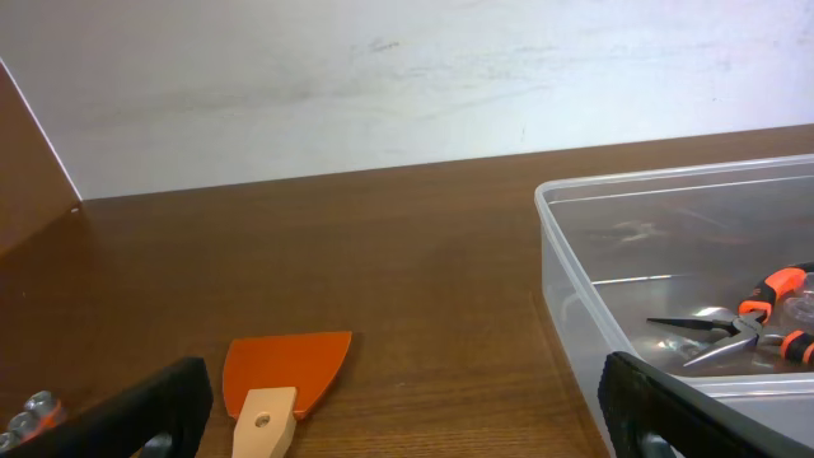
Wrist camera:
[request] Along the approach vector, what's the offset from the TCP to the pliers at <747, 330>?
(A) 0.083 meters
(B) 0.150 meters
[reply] B
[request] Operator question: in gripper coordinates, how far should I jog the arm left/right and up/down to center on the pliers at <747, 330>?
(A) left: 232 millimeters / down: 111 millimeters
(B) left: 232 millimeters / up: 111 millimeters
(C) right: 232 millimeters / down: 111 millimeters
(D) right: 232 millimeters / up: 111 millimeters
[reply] C
